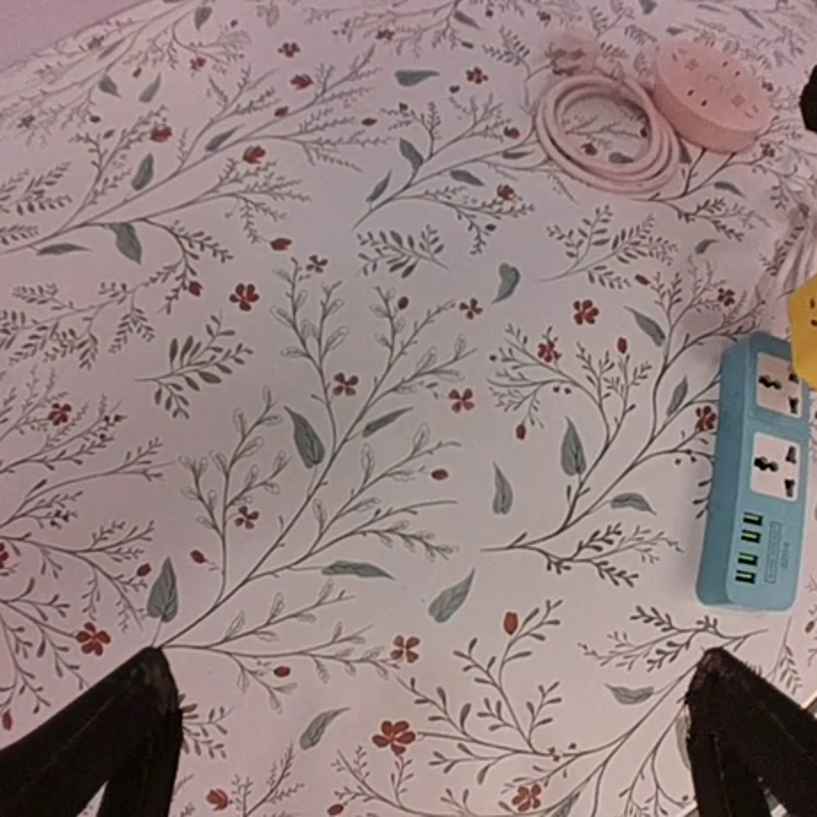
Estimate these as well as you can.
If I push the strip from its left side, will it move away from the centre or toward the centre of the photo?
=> Away from the centre
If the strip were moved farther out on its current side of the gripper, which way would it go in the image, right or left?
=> Right
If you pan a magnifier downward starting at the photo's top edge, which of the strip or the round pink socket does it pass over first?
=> The round pink socket
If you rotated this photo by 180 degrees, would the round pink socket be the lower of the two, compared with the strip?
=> Yes
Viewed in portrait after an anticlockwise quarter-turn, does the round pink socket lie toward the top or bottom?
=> Top
